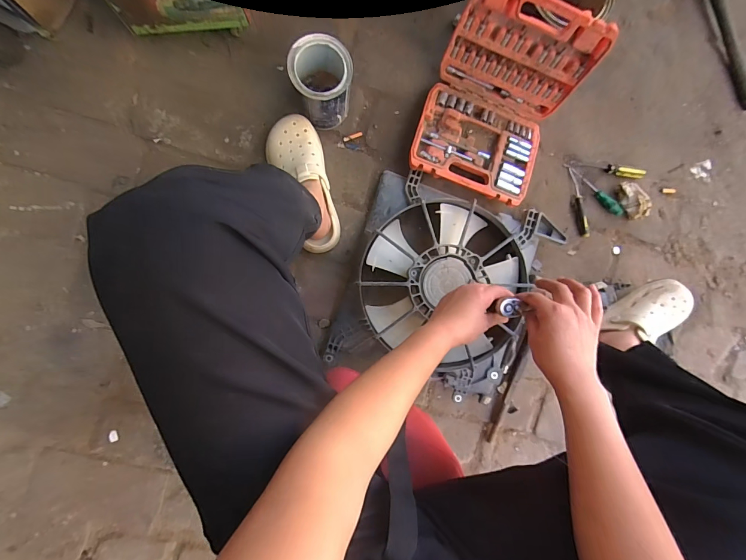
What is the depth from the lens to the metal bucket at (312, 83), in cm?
64.3
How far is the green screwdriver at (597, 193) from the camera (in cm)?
77.1
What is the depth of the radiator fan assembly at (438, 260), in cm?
69.4
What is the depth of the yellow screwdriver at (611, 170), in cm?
77.3
